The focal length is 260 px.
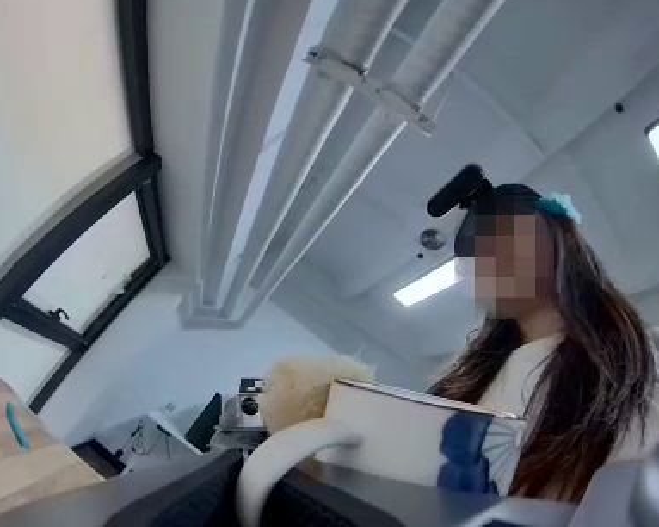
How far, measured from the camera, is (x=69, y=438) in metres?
0.794

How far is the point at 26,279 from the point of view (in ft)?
1.713

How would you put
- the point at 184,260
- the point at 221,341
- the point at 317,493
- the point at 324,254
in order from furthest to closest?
1. the point at 324,254
2. the point at 221,341
3. the point at 184,260
4. the point at 317,493

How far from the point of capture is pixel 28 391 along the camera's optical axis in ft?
2.187

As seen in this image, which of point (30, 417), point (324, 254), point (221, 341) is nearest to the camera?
point (30, 417)

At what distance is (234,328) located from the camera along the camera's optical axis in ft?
8.610

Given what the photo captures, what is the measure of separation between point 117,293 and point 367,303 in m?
3.087

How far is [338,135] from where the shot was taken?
3.868ft

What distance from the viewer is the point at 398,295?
3010 millimetres

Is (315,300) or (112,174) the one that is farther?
(315,300)

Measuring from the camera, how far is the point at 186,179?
1053mm

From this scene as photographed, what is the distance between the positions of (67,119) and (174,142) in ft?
1.359

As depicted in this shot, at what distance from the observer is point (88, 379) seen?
971 millimetres

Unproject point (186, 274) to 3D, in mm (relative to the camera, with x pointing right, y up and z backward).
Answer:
(-980, -47, -1648)

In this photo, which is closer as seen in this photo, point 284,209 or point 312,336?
point 284,209

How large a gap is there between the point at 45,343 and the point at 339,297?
331.6 centimetres

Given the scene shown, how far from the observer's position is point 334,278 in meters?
3.679

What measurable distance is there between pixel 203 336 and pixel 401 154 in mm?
2499

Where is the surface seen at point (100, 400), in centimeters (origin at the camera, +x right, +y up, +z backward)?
(-134.2, -78.9, -101.5)

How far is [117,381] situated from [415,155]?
281.4 centimetres

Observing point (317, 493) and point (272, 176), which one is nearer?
point (317, 493)

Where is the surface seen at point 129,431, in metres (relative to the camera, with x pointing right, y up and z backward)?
(-1.644, -1.411, -1.475)

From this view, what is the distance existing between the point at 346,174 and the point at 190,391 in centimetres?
228.6
